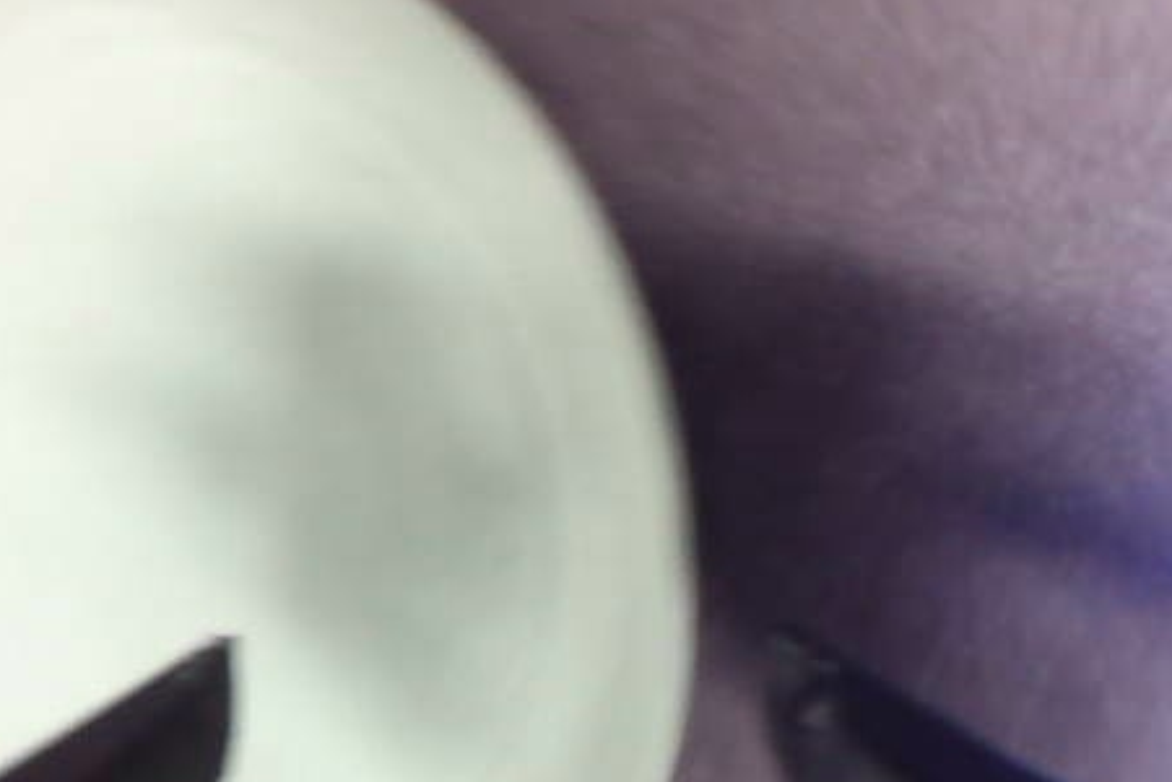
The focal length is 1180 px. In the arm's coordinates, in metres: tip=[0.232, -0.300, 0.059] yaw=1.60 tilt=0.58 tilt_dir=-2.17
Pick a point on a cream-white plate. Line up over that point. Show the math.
Cream-white plate: at (154, 300)
Going straight down, the gripper lands at: (634, 615)
Gap right in the image ≈ -0.088 m
Gap up in the image ≈ 0.049 m
Image right, in the arm's axes = (cos(yaw), sin(yaw)) = (cos(1.60), sin(1.60)) = (-0.029, 1.000)
Image up, in the arm's axes = (-sin(yaw), cos(yaw)) = (-1.000, -0.029)
Move = gap right × image right + gap up × image up = -0.088 × (-0.029, 1.000) + 0.049 × (-1.000, -0.029) = (-0.046, -0.089) m
Goal = tip + move = (0.232, -0.300) + (-0.046, -0.089) = (0.186, -0.389) m
Distance to move = √((-0.046)² + (-0.089)²) = 0.100 m
Lined up to begin with (within 0.02 m)? 0.100 ≥ 0.02, so no
